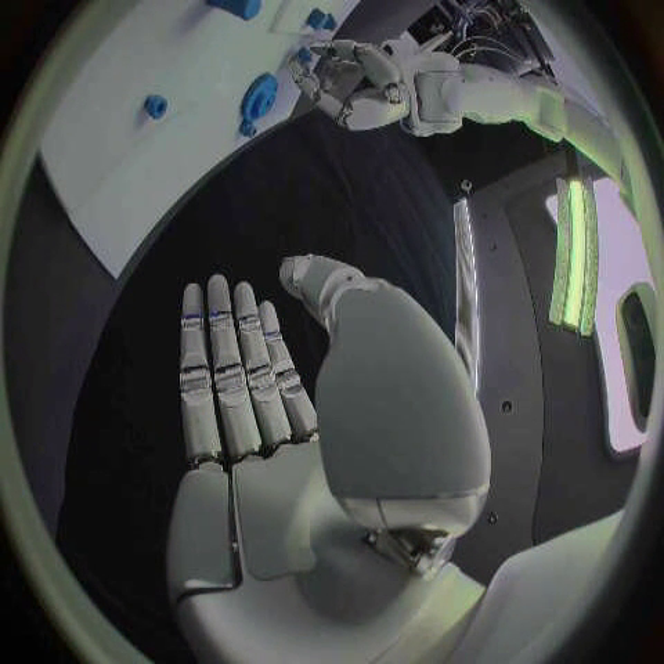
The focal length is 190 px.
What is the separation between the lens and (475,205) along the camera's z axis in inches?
71.45

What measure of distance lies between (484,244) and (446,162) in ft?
3.421

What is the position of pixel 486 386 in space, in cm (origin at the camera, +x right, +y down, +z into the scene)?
(142.0, 40.5, 127.3)

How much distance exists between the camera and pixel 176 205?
0.576ft

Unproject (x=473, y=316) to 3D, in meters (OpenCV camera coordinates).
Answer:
(1.521, -0.117, 1.577)

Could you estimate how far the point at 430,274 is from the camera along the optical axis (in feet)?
4.351

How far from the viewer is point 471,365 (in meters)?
1.450

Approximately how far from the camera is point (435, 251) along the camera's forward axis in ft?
4.690

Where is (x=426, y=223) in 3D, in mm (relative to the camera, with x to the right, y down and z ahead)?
(850, -731, 1356)

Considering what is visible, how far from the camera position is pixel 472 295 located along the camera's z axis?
1650 millimetres

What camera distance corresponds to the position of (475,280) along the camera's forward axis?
65.41 inches

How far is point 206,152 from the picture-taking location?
0.538 feet

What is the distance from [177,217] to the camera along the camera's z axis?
0.644ft
